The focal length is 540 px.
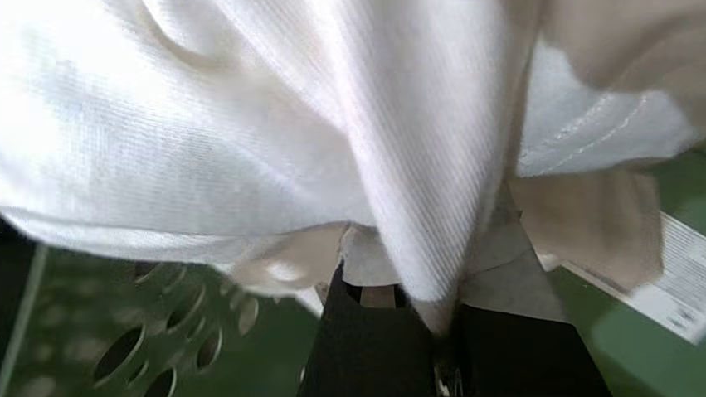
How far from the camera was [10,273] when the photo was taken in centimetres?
34.4

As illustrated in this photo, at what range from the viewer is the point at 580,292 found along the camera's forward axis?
0.373m

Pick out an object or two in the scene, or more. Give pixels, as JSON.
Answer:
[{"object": "white garment", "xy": [192, 77]}]

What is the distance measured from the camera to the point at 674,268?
0.354 m

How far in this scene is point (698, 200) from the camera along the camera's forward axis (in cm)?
33.9
